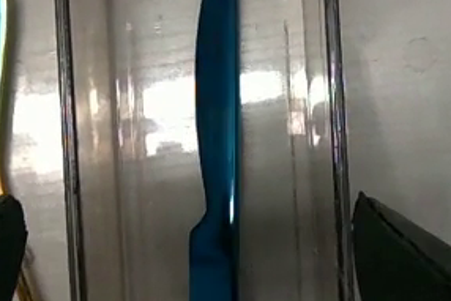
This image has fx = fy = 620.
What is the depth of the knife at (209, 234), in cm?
22.9
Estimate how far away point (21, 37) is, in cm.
24.5
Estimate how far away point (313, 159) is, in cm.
23.9
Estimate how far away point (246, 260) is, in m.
0.240
